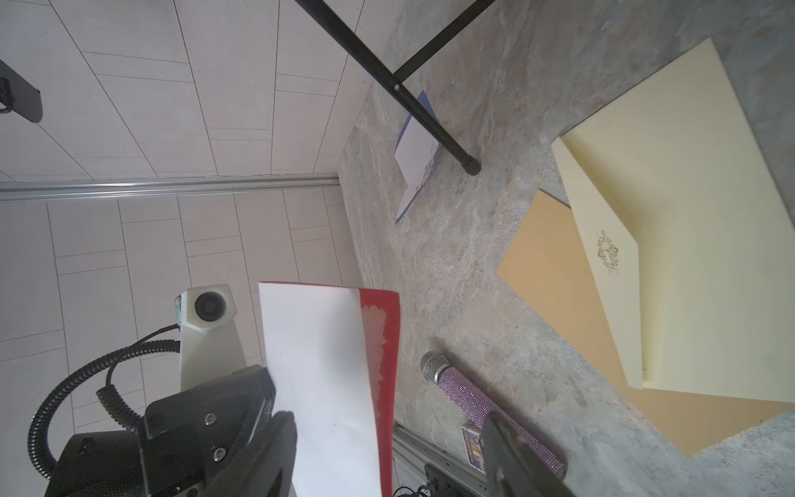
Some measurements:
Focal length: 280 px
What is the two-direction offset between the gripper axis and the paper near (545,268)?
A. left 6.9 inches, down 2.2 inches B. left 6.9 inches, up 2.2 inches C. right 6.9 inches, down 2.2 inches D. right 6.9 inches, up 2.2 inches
C. right 6.9 inches, down 2.2 inches
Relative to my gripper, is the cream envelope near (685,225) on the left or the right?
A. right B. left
A. right
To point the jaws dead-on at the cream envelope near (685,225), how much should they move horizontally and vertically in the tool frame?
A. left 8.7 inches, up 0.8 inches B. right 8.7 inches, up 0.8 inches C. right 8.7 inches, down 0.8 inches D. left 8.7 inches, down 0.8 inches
B. right 8.7 inches, up 0.8 inches
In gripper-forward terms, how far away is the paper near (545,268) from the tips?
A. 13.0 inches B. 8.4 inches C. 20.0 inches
B. 8.4 inches
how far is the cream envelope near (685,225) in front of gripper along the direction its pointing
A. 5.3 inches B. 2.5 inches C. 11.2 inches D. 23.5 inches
A. 5.3 inches
